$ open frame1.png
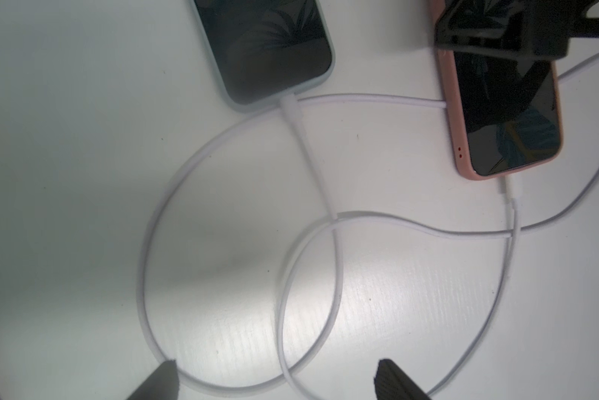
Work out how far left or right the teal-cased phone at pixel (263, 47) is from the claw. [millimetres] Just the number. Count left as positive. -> 7
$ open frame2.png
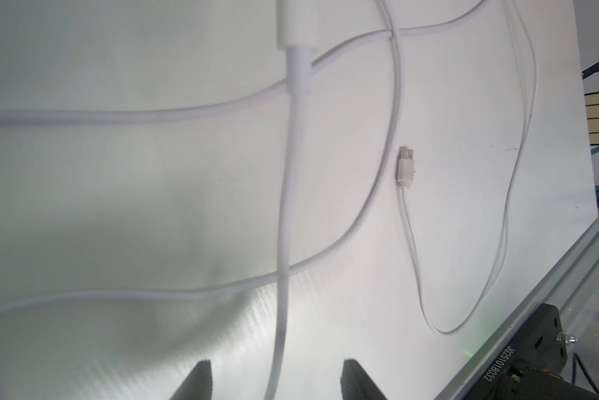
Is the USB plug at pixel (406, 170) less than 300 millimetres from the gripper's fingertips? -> Yes
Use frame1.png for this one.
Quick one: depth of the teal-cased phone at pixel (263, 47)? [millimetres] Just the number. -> 155
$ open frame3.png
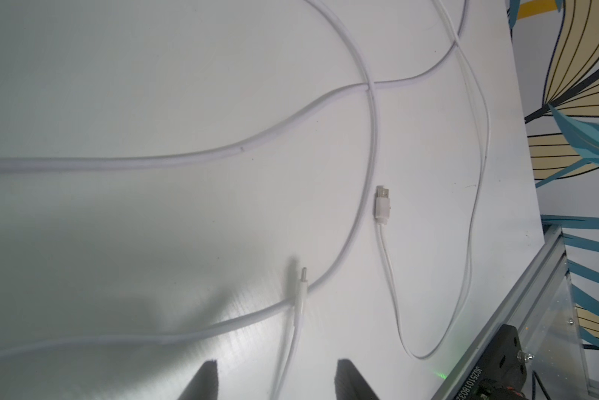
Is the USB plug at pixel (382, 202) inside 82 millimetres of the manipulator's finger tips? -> No
